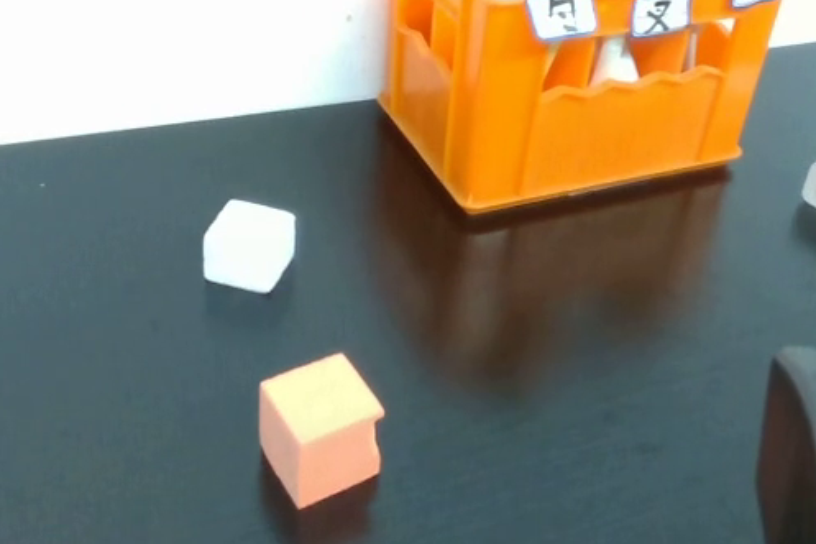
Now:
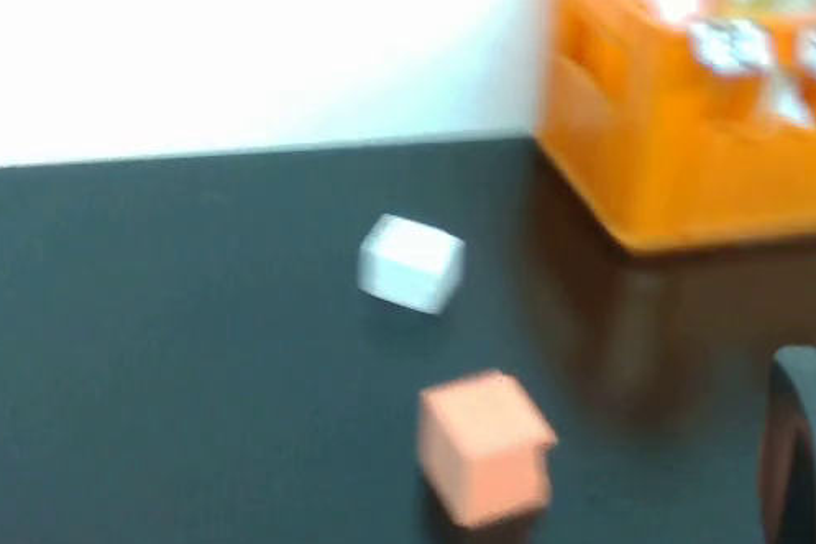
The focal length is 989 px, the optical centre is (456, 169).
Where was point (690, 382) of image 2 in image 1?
[526, 338]
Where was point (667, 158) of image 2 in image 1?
[499, 122]
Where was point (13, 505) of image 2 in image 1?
out of view
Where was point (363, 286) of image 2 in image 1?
[203, 272]
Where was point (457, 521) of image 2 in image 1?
[293, 503]
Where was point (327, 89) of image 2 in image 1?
[160, 66]
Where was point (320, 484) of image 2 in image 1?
[161, 478]
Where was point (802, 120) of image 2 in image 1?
[626, 75]
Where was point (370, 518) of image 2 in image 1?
[211, 508]
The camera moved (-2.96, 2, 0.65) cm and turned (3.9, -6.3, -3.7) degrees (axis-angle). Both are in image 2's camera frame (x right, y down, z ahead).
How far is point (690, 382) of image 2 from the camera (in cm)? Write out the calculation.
Match in image 1: (526, 338)
Lens distortion: small
With the camera's turn undone = (526, 338) rotated by (-3.9, 6.3, 3.7) degrees = (625, 419)
Parallax in x = 625 - 690 = -65 px
Pixels from centre = 625 - 456 = 169 px
Depth = (focal length * move right - pixels from centre * move ahead) / parallax = (989 * (-2.96) - 169 * 0.65) / (-65) = (-2927.44 - 109.85) / (-65) = -3037.29 / (-65) = 46.7 cm
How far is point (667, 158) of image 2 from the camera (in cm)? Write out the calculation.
Match in image 1: (499, 122)
Lens distortion: small
With the camera's turn undone = (499, 122) rotated by (-3.9, 6.3, 3.7) degrees = (610, 196)
Parallax in x = 610 - 667 = -57 px
Pixels from centre = 610 - 456 = 154 px
Depth = (focal length * move right - pixels from centre * move ahead) / parallax = (989 * (-2.96) - 154 * 0.65) / (-57) = (-2927.44 - 100.1) / (-57) = -3027.54 / (-57) = 53.1 cm
